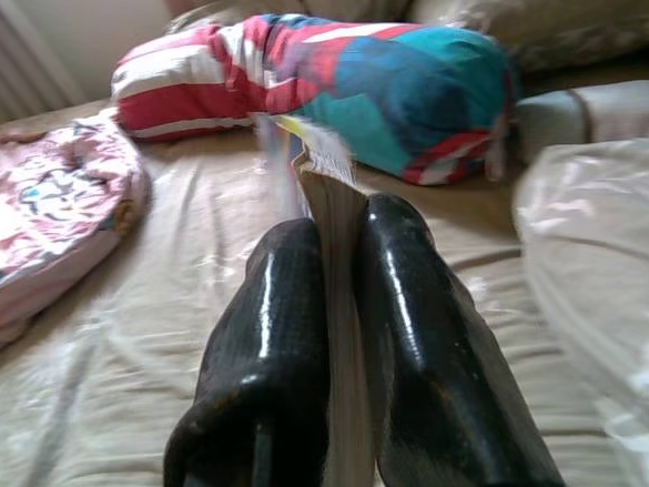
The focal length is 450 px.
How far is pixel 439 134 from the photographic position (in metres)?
0.56

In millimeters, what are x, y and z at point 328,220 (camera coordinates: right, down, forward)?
(1, -5, 89)

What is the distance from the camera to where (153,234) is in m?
0.75

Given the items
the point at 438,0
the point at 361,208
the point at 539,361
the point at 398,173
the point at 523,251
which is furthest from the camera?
the point at 438,0

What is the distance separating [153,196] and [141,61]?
0.30 m

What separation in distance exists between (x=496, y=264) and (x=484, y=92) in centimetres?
21.1

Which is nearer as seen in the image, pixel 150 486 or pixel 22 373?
pixel 150 486

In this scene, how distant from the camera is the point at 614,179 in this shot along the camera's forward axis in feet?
1.42

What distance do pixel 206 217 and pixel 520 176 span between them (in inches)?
19.25

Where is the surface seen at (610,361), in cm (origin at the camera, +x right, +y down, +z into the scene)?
(22.6, 9.3, 35.2)

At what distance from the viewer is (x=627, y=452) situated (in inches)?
13.09

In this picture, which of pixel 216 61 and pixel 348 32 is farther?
pixel 216 61

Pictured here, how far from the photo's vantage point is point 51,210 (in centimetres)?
85.6

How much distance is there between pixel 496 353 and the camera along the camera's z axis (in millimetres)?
67

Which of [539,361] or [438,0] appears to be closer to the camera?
[539,361]

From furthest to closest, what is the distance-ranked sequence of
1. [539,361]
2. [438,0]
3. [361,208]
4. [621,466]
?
[438,0]
[539,361]
[621,466]
[361,208]

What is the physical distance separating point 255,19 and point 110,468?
29.91 inches

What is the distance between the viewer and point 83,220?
746mm

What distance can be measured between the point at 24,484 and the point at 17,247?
18.03 inches

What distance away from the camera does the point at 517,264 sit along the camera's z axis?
0.52 meters

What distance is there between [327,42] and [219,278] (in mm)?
392

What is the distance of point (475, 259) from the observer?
0.54 metres

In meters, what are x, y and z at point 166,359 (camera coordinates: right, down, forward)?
(-0.198, 0.146, 0.552)
